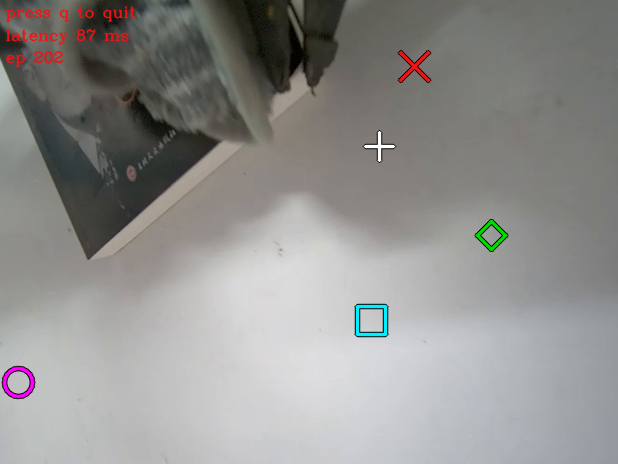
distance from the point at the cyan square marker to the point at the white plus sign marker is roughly 5 centimetres
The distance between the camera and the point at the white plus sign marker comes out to 10 centimetres.
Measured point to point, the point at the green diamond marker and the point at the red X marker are 5 centimetres apart.
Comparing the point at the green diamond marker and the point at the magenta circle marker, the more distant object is the point at the magenta circle marker.
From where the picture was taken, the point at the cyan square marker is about 11 centimetres away.
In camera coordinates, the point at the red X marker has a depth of 10 centimetres.
